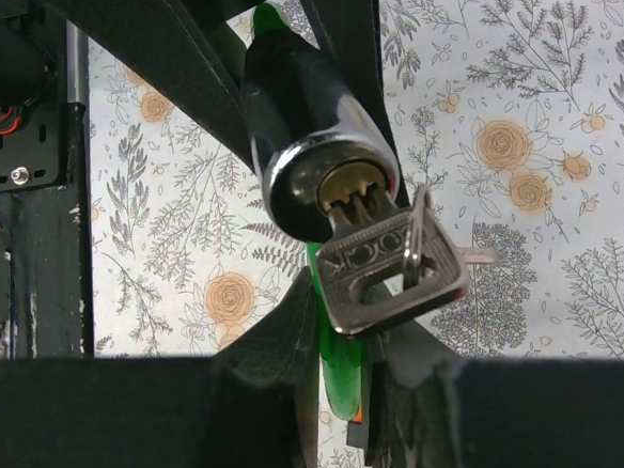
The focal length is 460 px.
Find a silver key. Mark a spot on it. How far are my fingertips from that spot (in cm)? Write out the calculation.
Where the fingertips would meet: pixel (342, 278), depth ~ 14.9 cm
Silver key: pixel (361, 258), depth ~ 6.6 cm
Forward = object depth - fingertip depth = 6.6 - 14.9 = -8.3 cm
Right of the fingertips ~ 0.3 cm
Down from the fingertips ~ -1.3 cm
Total distance = sqrt(forward**2 + right**2 + down**2) = sqrt((-8.3)**2 + 0.3**2 + (-1.3)**2) = 8.4 cm
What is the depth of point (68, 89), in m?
0.400
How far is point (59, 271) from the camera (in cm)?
37.4
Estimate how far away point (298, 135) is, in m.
0.068
